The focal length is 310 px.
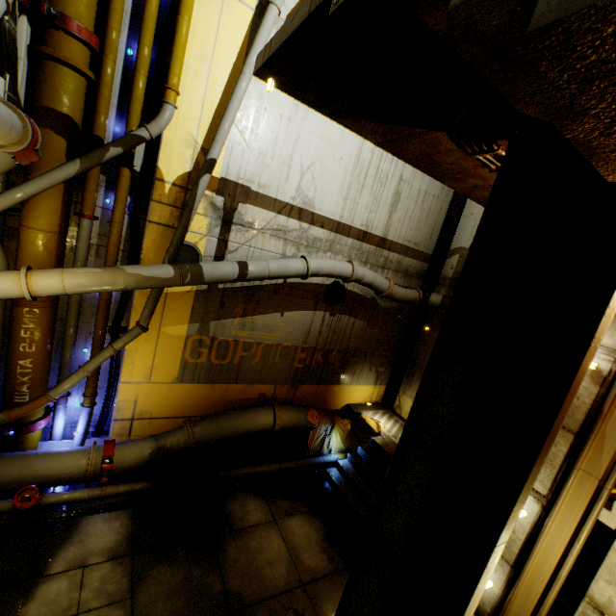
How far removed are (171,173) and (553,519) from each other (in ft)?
33.6

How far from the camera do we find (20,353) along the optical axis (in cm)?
636

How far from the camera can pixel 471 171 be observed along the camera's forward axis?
4777mm

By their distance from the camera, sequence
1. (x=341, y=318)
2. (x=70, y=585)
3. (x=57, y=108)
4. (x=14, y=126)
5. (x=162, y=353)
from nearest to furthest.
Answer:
(x=14, y=126)
(x=70, y=585)
(x=57, y=108)
(x=162, y=353)
(x=341, y=318)

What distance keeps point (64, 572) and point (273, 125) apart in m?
9.92

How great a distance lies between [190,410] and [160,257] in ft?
14.4

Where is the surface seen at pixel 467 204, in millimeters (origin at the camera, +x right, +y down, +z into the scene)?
(5624, -3653, 10875)

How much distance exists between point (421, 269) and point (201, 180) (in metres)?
8.23

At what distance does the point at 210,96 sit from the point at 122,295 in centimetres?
499

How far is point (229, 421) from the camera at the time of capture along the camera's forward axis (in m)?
8.17

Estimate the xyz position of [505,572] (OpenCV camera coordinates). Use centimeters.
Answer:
(398, 531, 620)

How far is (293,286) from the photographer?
30.1ft

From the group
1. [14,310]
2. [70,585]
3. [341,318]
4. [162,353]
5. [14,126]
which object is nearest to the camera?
[14,126]

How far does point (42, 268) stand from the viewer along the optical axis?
241 inches

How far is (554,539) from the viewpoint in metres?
5.57

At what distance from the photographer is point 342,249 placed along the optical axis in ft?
31.6

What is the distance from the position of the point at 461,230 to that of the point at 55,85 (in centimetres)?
1140

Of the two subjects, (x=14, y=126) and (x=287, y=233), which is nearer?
(x=14, y=126)

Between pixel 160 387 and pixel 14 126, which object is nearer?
pixel 14 126

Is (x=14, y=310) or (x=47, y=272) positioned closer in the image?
(x=47, y=272)

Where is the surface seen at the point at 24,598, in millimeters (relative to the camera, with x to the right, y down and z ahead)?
(-4443, 4549, 4828)

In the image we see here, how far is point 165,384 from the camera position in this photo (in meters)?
8.23

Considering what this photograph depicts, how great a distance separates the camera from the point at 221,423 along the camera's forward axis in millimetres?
8086
